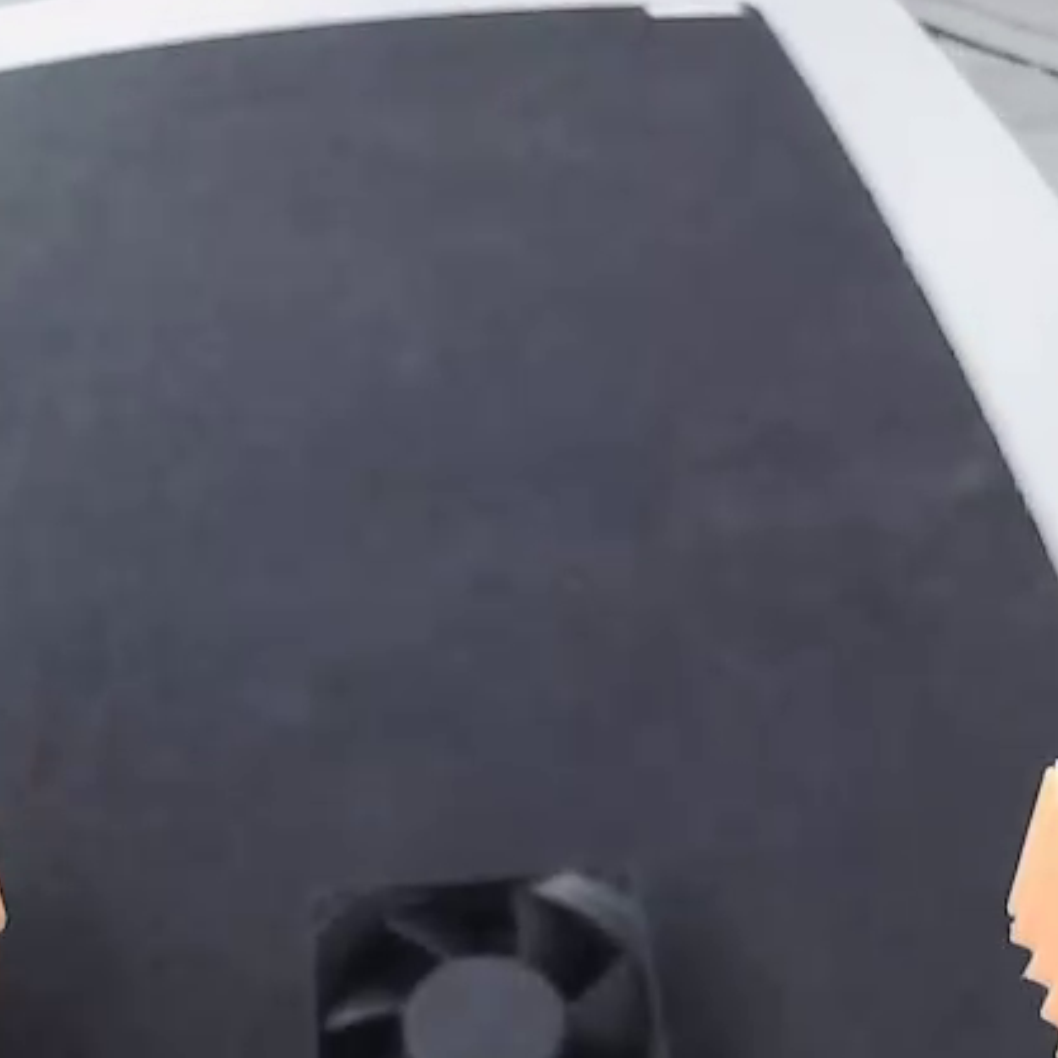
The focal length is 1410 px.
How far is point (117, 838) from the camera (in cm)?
43.3
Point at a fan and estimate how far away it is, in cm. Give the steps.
Position in the image: (485, 1023)
Opposite edges: (321, 1046), (654, 1015)
Size in pixels = √((654 − 321)² + (1046 − 1015)²) = 334 px
Physical size ≈ 8.9 cm
Distance from the camera = focal length × physical size ÷ size in pixels = 1410 × 8.9 ÷ 334 = 37.6 cm
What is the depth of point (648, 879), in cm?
41.7
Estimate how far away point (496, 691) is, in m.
0.470
